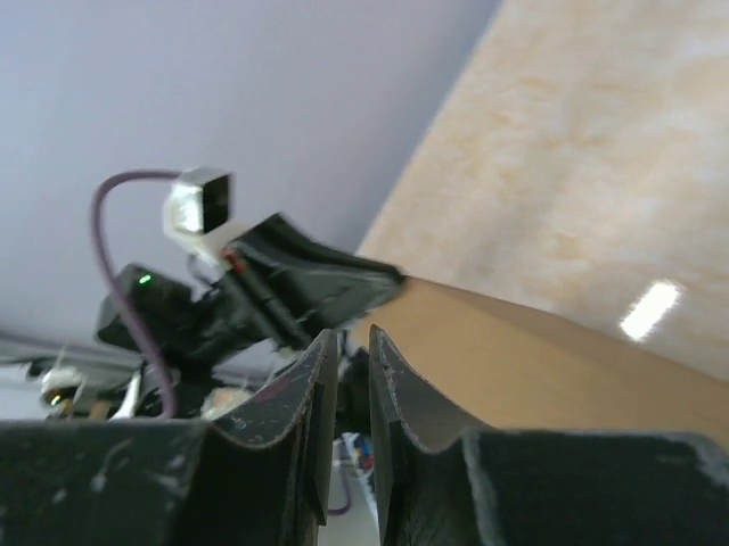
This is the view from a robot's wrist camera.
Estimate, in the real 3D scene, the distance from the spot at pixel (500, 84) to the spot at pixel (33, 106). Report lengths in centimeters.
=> My estimate is 58.2cm.
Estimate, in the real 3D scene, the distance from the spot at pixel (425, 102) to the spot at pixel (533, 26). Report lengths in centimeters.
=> My estimate is 19.6cm.
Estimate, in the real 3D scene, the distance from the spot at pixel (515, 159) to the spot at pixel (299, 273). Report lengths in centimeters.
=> My estimate is 32.9cm.
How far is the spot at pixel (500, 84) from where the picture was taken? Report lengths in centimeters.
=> It's roughly 57.2cm from the lens.
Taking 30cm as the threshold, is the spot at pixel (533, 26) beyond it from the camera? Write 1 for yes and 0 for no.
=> 1
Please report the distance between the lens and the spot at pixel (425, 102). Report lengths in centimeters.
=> The spot at pixel (425, 102) sits about 70.6cm away.
